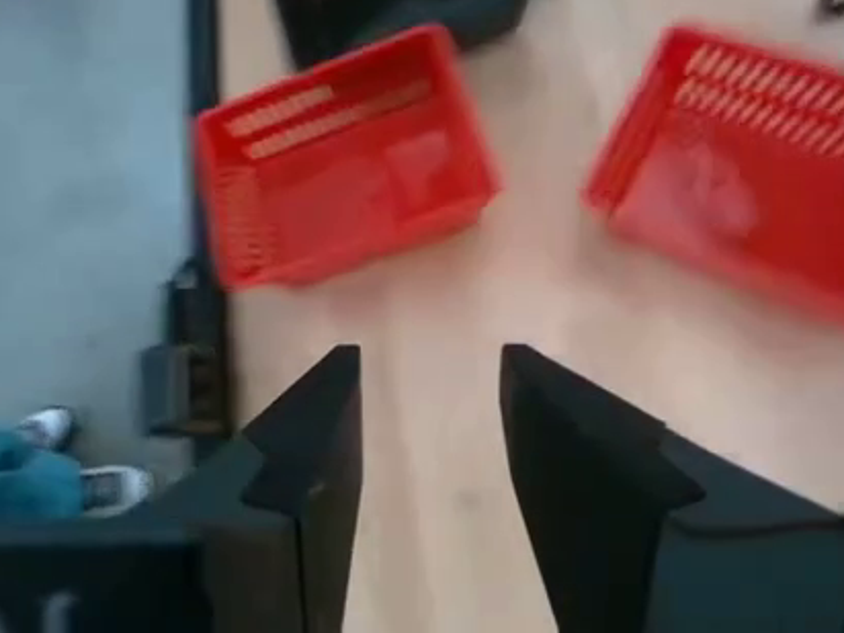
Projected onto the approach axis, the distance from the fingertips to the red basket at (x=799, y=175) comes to 25.3 centimetres.
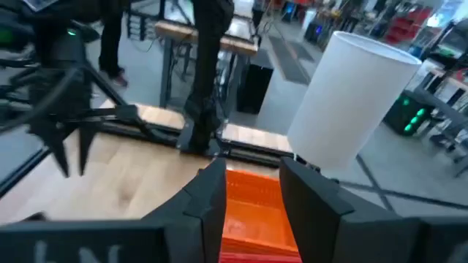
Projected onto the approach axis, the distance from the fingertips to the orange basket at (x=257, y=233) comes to 16.9 centimetres.
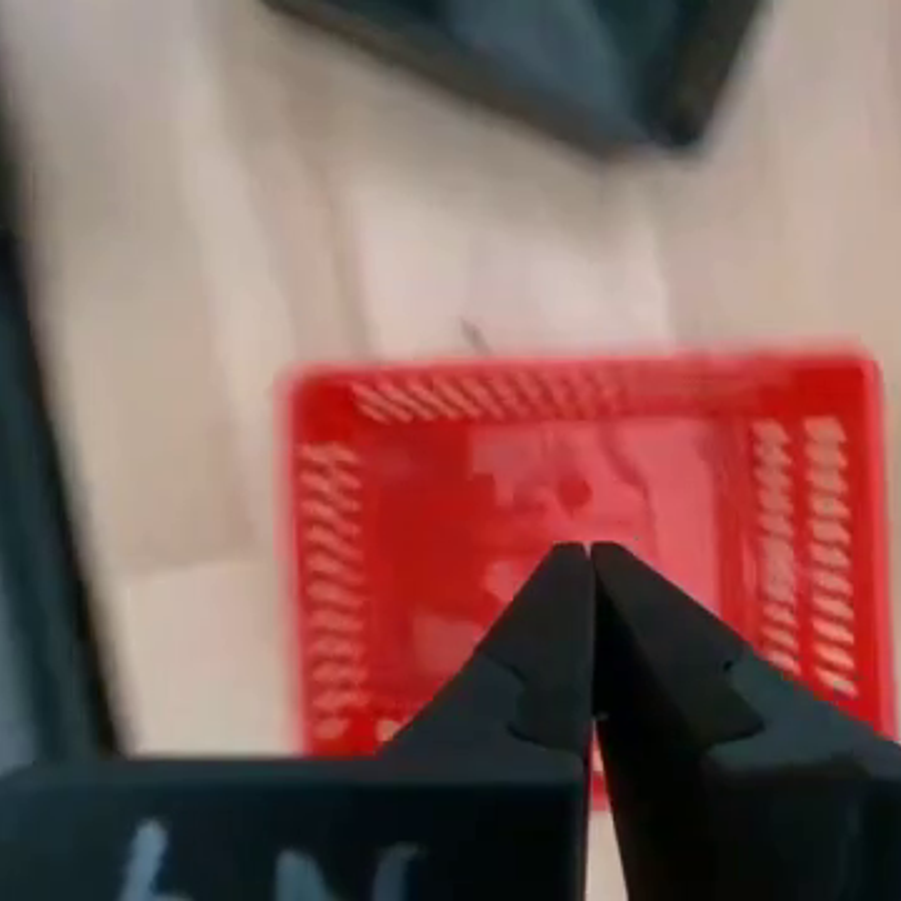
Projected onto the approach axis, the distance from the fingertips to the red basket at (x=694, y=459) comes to 14.9 centimetres.
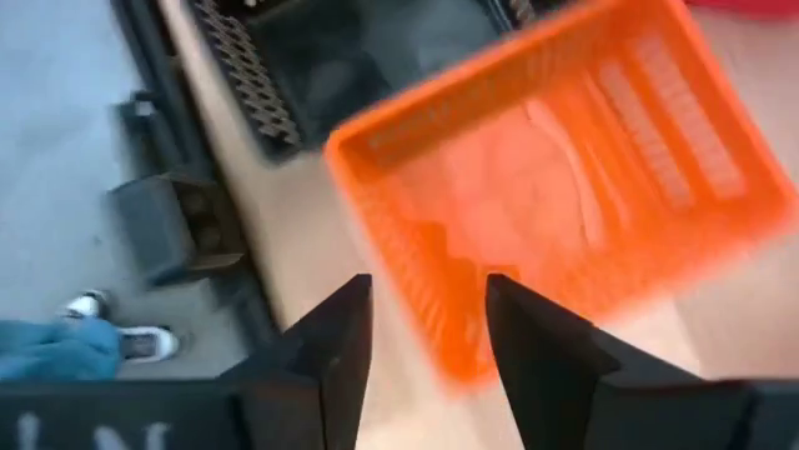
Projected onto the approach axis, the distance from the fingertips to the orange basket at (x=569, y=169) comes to 11.2 centimetres.
